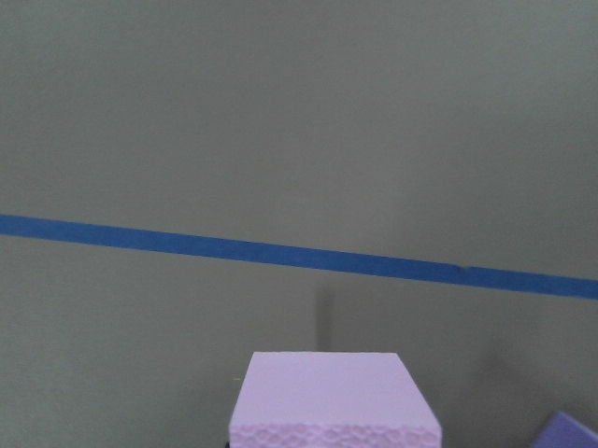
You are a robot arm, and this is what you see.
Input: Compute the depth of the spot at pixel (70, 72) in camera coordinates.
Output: 259 mm
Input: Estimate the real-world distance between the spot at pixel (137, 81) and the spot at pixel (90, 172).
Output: 61 mm
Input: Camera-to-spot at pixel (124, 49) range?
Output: 260 mm
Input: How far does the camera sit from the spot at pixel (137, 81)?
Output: 260 mm
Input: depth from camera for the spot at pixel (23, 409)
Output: 255 mm
